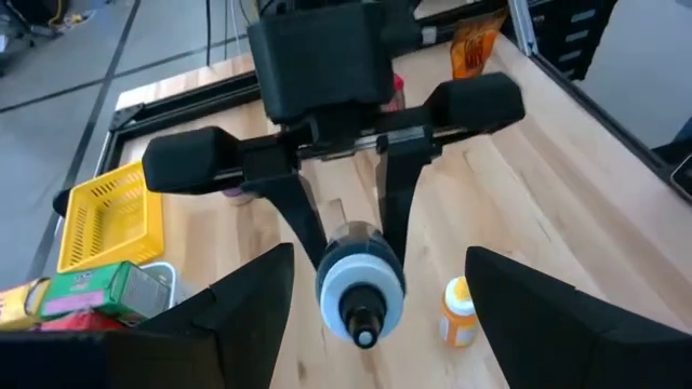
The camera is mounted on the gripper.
Input: To slide the white cap at (457, 295) away from the centre of the photo, which side of it should you push on, right or left?
Output: Left
Input: Which vertical line of a 3x3 composition grid lies closer to the white cap at (457, 295): left or right?
Output: Right
